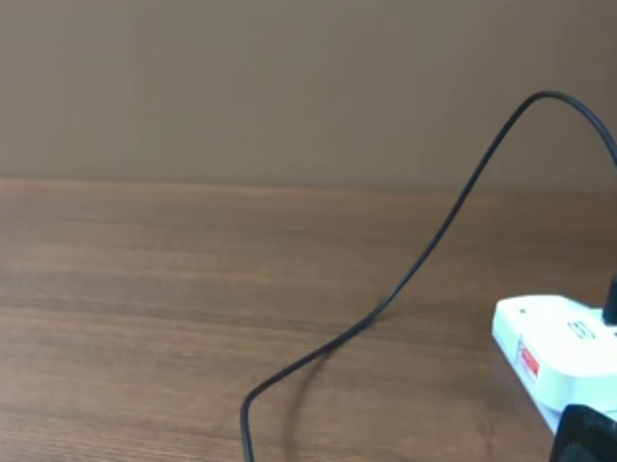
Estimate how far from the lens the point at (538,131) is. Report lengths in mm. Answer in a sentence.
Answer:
Judging by eye, the point at (538,131) is 595 mm from the camera.
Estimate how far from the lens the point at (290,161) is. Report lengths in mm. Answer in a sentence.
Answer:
Judging by eye, the point at (290,161) is 628 mm from the camera.
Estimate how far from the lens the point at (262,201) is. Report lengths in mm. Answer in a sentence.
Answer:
Judging by eye, the point at (262,201) is 601 mm from the camera.
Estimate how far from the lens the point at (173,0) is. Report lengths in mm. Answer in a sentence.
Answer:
Judging by eye, the point at (173,0) is 562 mm from the camera.
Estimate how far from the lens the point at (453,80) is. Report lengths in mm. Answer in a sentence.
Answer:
Judging by eye, the point at (453,80) is 577 mm from the camera.
